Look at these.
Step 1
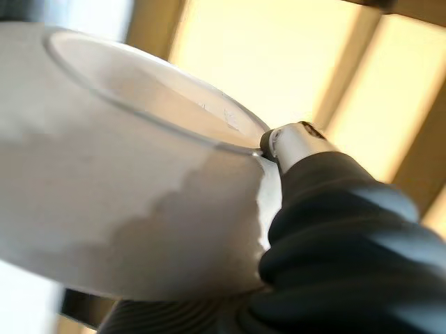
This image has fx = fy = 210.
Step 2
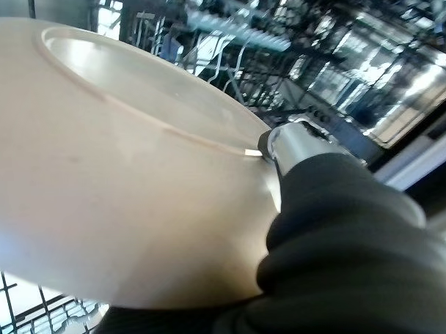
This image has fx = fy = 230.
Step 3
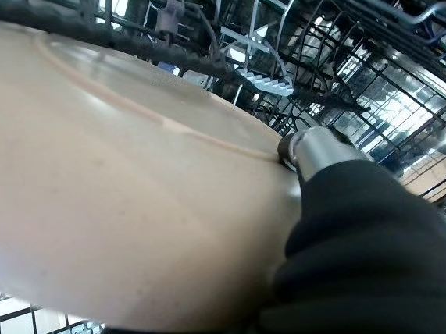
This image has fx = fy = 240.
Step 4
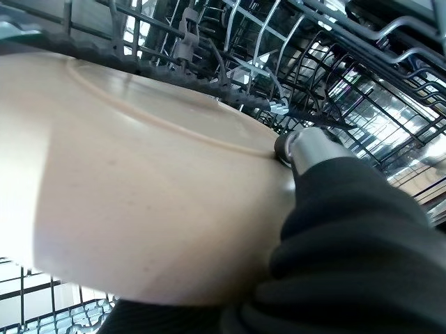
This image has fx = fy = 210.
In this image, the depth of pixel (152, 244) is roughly 6.3cm.
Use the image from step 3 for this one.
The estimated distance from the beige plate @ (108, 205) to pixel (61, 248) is 1.4cm.
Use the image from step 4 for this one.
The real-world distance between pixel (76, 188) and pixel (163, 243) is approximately 2.9cm.
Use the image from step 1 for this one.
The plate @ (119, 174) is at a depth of 6.8cm.
